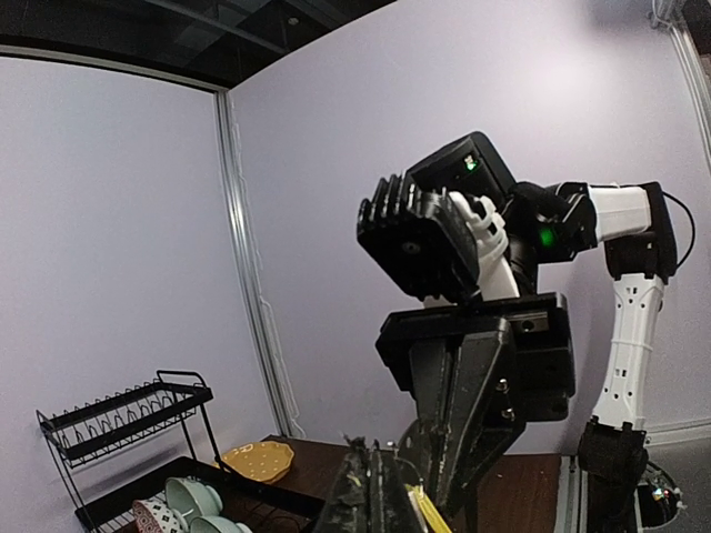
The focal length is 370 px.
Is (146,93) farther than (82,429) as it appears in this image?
Yes

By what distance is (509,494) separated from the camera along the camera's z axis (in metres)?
0.496

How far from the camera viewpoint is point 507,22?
539 mm

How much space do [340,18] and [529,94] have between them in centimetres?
285.1

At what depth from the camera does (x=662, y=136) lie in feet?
1.473

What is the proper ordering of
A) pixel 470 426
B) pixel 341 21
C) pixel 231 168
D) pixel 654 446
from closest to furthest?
pixel 470 426 → pixel 654 446 → pixel 231 168 → pixel 341 21

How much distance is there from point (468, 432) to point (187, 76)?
125.16 inches

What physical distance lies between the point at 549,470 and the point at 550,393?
49.7 centimetres

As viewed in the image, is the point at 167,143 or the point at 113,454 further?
the point at 167,143

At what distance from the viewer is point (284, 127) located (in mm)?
814

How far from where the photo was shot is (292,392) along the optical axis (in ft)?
3.023

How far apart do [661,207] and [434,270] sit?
14.79 inches

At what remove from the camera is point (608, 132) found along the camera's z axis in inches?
19.53

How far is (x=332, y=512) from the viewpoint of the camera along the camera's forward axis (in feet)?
0.210

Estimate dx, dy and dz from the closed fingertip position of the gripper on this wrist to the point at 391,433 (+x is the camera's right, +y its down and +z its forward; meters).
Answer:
(0.056, 0.300, 0.697)

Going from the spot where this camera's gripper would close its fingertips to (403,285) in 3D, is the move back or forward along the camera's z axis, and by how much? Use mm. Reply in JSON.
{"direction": "forward", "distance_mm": 66}

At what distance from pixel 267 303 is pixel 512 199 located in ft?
2.521

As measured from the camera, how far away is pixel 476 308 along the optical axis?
0.179 metres

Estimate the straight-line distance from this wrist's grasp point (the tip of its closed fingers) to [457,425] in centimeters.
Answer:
5.6

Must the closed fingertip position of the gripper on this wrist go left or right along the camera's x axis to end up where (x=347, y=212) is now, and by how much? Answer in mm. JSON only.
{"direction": "left", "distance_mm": 41}

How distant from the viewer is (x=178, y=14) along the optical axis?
208.4 centimetres

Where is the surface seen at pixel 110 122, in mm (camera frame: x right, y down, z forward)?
(-543, -328, 619)

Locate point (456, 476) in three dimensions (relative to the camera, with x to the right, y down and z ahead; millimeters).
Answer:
(35, 77, 127)

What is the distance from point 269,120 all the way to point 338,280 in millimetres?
426

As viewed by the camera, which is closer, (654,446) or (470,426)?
(470,426)

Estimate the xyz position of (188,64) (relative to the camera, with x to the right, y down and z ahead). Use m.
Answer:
(-1.450, -1.728, 2.472)

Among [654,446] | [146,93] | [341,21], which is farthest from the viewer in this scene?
[341,21]
